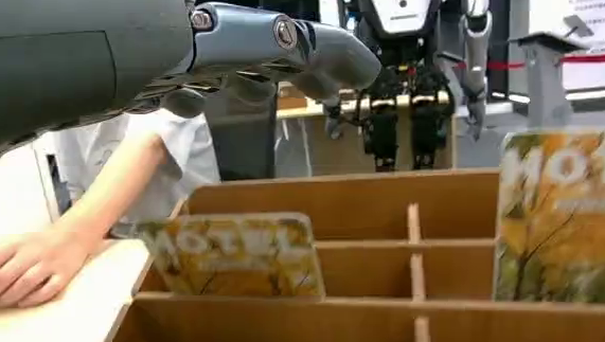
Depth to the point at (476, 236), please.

7 in

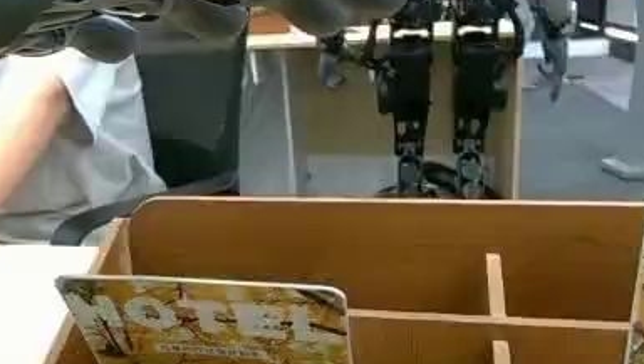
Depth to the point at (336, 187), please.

106 in

